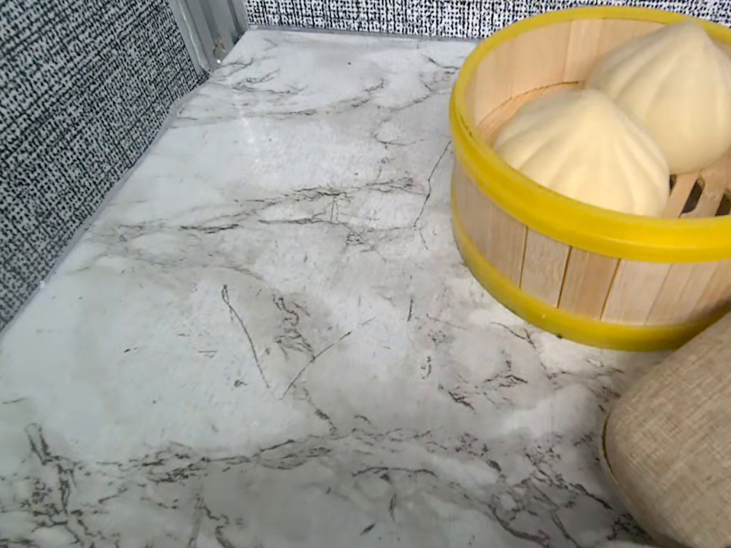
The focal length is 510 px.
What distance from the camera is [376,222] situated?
26.2 centimetres

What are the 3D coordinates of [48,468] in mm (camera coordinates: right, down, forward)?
(-113, 67, 206)

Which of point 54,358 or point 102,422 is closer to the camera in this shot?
point 102,422

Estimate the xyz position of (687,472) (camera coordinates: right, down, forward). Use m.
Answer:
(0.096, 0.055, 0.138)

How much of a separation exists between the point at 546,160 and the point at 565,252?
0.034m

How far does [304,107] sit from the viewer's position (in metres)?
0.344

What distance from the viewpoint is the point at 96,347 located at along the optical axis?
0.240 meters

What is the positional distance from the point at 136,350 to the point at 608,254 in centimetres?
19.6

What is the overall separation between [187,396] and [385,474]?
0.086 meters

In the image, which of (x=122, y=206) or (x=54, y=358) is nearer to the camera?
(x=54, y=358)

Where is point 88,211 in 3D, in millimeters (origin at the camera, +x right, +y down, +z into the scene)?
(-164, -35, 342)

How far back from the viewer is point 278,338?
0.226m

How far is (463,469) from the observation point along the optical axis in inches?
7.08

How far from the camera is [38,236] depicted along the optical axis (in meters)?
0.315

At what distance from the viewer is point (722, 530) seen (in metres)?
0.128

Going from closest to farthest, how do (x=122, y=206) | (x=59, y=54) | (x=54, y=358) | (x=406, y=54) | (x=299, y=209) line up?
(x=54, y=358) < (x=299, y=209) < (x=122, y=206) < (x=59, y=54) < (x=406, y=54)

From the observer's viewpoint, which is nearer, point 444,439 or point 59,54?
point 444,439

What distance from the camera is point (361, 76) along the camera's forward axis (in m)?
0.366

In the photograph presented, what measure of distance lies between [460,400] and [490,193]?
76 millimetres

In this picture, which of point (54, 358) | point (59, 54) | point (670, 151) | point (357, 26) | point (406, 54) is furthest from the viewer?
point (357, 26)

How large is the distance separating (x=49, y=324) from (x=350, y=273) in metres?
0.136

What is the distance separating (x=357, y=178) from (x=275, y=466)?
5.97 inches

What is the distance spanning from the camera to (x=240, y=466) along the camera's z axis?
194 millimetres
